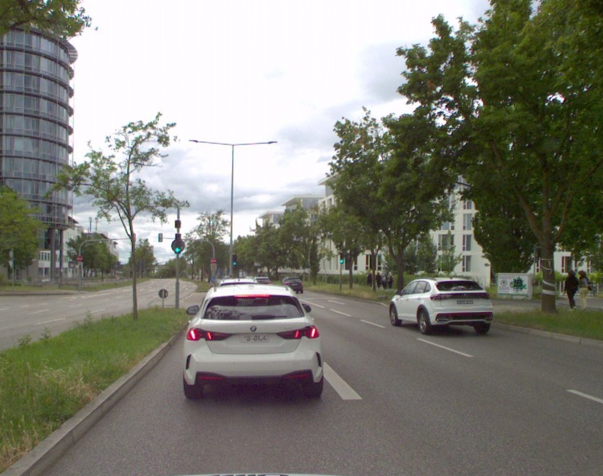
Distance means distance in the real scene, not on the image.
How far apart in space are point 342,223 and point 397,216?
23.1 feet

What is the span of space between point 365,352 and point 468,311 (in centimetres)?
355

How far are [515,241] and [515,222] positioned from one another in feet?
6.19

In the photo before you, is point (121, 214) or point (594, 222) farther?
point (594, 222)

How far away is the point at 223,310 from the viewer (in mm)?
6184

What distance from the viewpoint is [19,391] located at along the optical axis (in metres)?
5.37

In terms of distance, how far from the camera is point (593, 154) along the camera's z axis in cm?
1824

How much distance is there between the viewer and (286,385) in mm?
6824

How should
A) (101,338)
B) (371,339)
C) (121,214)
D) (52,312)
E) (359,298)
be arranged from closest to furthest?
(101,338), (371,339), (121,214), (52,312), (359,298)

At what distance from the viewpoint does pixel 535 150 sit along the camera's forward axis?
701 inches

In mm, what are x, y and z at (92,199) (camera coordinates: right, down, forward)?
(-5730, -1039, 13744)

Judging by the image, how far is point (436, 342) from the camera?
12.3 meters

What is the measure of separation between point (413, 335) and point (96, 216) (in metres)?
10.2

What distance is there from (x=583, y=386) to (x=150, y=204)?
37.5 feet

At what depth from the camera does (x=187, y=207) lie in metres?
15.8

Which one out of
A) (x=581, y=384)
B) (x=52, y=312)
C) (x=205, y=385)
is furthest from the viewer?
(x=52, y=312)

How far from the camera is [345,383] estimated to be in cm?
757

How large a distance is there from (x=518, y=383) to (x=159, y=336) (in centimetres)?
748

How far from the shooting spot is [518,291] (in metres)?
30.7

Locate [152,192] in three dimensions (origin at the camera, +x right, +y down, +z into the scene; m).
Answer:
(-4.46, -1.34, 15.18)

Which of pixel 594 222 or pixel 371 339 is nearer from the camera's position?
pixel 371 339

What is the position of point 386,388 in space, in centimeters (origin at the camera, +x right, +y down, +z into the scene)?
(112, 203, 720)
